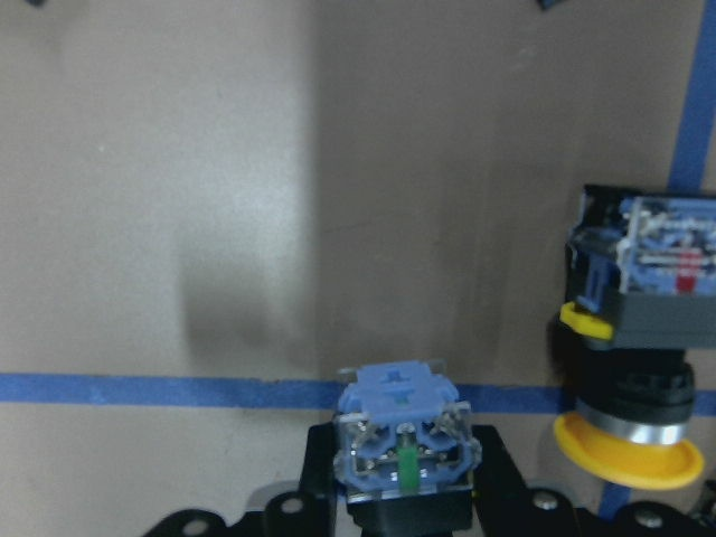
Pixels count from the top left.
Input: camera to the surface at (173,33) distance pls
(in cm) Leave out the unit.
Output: 13.0
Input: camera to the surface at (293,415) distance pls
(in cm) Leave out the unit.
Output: 16.3
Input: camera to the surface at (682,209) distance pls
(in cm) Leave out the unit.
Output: 12.3
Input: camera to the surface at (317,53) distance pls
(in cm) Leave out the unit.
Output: 13.4
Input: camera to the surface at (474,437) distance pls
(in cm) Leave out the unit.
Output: 13.8
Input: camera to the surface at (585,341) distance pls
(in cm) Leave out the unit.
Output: 13.8
